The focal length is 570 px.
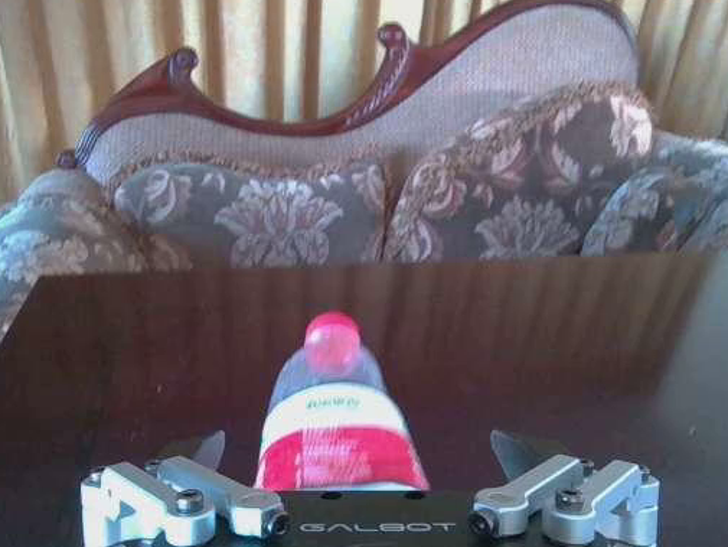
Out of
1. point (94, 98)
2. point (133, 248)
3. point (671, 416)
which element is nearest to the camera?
point (671, 416)

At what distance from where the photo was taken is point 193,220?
4.366 feet

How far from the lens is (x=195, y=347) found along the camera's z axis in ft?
1.24

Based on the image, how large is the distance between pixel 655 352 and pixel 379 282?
21.2cm

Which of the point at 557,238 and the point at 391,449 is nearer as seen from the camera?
the point at 391,449

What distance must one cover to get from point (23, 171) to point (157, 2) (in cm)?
75.9

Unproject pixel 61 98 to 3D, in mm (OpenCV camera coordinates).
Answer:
(-1042, -600, 1930)

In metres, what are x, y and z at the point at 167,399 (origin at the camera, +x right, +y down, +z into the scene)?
(-0.116, 0.074, 0.326)

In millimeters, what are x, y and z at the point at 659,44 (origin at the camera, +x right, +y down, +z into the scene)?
(1200, -930, 2441)

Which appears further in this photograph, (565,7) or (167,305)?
(565,7)

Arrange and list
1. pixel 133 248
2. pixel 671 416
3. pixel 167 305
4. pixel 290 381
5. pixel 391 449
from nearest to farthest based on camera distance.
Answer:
pixel 391 449 < pixel 290 381 < pixel 671 416 < pixel 167 305 < pixel 133 248

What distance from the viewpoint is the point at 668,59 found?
2455 mm

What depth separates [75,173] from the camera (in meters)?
1.45

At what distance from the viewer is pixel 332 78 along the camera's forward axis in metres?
2.12

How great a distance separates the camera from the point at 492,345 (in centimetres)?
40.4

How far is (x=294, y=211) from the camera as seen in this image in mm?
1424

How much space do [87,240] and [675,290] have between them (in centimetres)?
106.3

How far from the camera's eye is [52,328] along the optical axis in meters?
0.39

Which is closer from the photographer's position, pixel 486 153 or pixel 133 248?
pixel 133 248

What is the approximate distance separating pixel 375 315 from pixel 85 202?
108.0 centimetres

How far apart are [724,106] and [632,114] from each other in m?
1.39

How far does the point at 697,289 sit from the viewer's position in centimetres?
51.6

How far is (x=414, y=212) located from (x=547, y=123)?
0.41m
